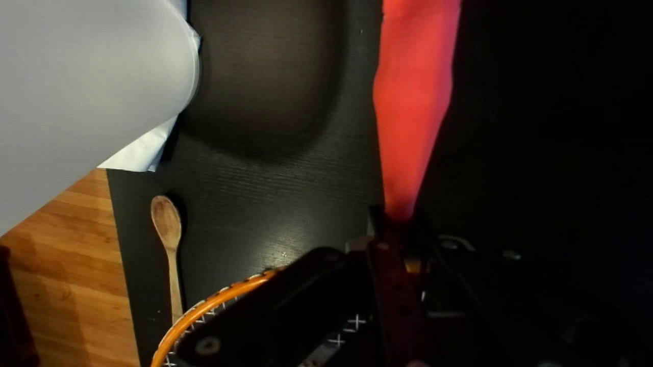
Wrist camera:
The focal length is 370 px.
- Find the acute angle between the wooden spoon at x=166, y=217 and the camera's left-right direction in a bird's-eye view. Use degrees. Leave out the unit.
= 90
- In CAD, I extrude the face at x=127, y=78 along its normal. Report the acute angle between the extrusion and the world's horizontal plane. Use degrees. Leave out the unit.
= 10
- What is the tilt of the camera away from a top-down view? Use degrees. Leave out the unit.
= 26
